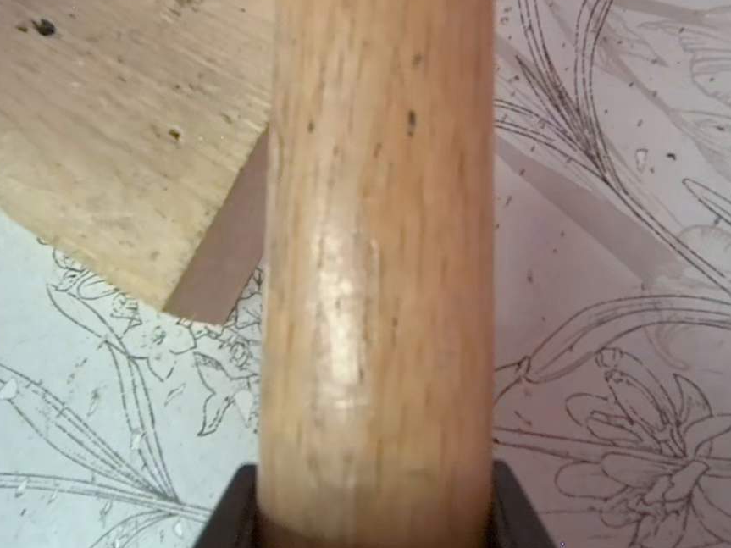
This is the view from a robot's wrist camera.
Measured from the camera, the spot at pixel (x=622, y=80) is 163 millimetres away.
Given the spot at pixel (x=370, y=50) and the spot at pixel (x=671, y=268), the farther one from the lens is the spot at pixel (x=671, y=268).
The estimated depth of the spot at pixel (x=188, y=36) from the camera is 137 millimetres.
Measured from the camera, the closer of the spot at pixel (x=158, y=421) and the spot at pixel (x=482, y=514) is the spot at pixel (x=482, y=514).
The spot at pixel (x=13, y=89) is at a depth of 141 millimetres.
